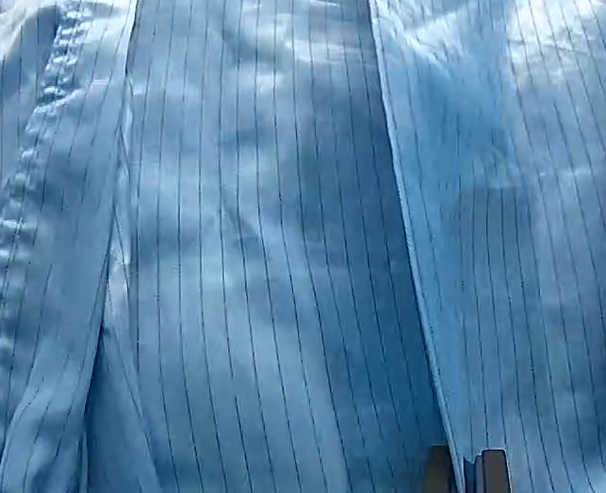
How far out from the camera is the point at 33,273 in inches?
5.03

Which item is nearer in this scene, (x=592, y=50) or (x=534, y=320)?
(x=534, y=320)

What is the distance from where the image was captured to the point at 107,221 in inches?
5.36

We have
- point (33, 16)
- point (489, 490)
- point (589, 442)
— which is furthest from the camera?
point (33, 16)

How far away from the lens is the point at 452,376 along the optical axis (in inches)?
4.91

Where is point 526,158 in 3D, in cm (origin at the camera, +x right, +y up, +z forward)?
(5.8, 2.5, 14.6)

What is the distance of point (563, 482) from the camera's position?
0.12 metres

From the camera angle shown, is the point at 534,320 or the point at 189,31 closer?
the point at 534,320

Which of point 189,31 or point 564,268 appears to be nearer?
point 564,268

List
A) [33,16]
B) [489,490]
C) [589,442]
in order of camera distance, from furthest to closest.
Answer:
[33,16] → [589,442] → [489,490]

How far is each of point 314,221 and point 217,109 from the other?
0.04m

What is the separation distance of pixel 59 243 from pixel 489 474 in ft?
0.35

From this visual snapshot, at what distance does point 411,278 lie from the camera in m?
0.14

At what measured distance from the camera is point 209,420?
0.12m

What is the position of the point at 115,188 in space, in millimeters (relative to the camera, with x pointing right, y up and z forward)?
(-48, 15, 140)

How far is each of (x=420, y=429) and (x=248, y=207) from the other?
6.8cm

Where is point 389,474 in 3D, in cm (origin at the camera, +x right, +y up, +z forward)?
(1.8, -5.0, 12.1)

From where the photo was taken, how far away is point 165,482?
0.378 feet

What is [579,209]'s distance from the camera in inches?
5.50

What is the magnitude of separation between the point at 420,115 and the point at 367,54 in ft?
0.11

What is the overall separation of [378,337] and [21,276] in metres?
0.09

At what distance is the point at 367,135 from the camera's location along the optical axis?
157 mm

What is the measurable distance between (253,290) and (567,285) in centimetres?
7.7
